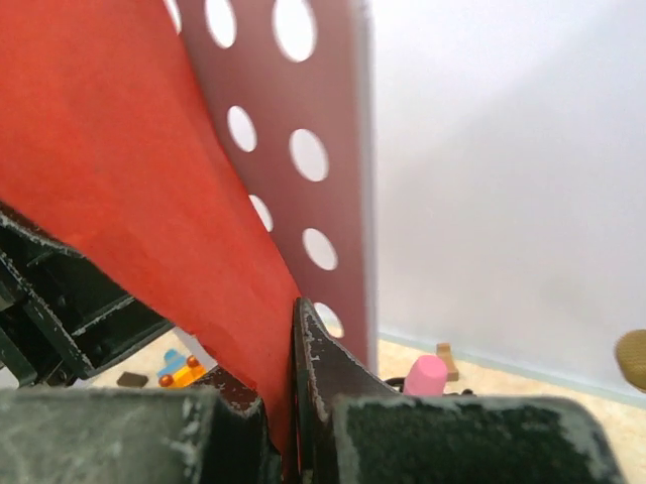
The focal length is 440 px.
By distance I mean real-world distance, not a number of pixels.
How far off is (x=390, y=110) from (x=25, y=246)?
1.977ft

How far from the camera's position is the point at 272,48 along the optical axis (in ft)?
0.46

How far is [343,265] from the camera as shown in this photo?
170 millimetres

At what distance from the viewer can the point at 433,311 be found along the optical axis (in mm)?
878

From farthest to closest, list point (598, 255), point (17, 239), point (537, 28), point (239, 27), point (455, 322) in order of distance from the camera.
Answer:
point (455, 322)
point (598, 255)
point (537, 28)
point (17, 239)
point (239, 27)

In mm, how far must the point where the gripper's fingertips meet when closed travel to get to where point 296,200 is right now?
44

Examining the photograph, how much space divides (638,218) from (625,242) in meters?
0.04

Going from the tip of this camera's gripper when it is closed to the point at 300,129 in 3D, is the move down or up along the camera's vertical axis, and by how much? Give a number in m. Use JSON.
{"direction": "up", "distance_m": 0.060}

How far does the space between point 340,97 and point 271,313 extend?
0.07m

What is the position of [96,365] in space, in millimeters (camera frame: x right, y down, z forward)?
(-110, 60, 205)

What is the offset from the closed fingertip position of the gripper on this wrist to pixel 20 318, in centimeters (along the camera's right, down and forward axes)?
(-13.0, 1.4, 4.6)

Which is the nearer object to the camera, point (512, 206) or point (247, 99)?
point (247, 99)

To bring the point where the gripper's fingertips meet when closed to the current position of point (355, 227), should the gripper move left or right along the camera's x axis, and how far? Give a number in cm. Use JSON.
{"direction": "right", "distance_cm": 2.1}

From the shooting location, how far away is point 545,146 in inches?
24.61

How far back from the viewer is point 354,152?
135 millimetres

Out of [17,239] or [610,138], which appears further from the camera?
[610,138]

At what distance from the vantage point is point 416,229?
79.6 centimetres

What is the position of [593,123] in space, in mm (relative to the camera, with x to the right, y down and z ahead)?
(354, -156, 583)

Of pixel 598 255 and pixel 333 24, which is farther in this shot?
pixel 598 255

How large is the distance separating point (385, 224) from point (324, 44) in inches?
27.85

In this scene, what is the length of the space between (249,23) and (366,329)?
12.3cm

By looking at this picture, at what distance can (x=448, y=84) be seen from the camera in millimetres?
640

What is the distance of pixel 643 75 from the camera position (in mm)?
533

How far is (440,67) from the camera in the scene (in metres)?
0.63

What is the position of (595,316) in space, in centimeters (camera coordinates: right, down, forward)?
(44.6, 12.2, 72.8)

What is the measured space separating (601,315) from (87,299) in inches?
30.40

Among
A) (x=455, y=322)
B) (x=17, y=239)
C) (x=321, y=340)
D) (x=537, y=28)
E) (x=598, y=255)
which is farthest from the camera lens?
(x=455, y=322)
